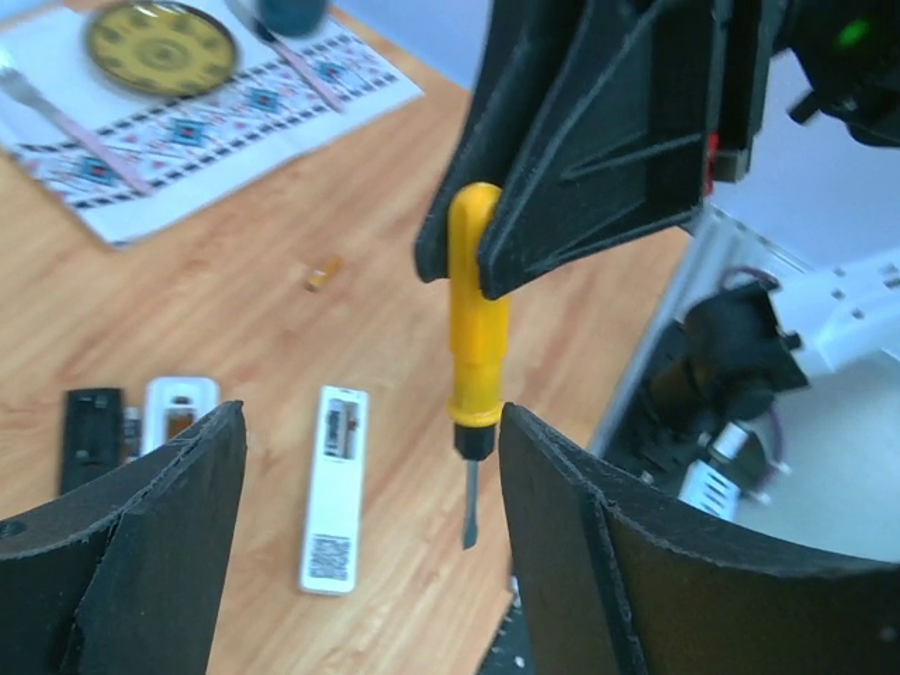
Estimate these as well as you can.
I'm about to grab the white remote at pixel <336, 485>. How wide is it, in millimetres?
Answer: 38 mm
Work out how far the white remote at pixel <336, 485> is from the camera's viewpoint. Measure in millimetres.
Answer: 434 mm
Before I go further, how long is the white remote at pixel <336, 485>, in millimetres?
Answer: 148 mm
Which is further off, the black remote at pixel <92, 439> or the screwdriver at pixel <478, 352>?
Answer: the black remote
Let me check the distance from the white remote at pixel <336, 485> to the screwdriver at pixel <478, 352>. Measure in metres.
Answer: 0.279 m
